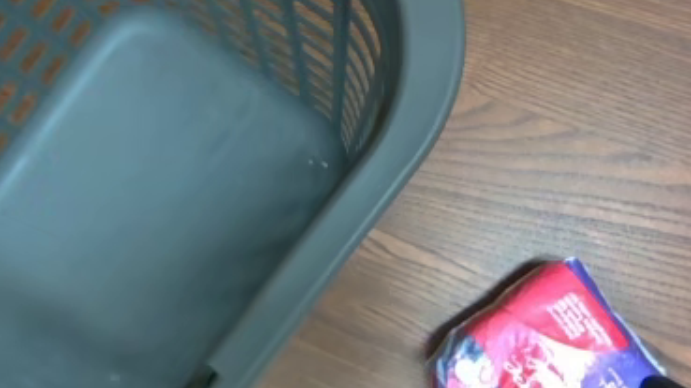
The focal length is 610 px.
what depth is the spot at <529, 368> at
about 38.4 cm

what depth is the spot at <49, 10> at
about 40.2 cm

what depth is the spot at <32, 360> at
about 44.3 cm

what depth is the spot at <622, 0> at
about 47.0 cm

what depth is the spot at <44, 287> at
about 44.8 cm

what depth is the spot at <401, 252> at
about 45.8 cm

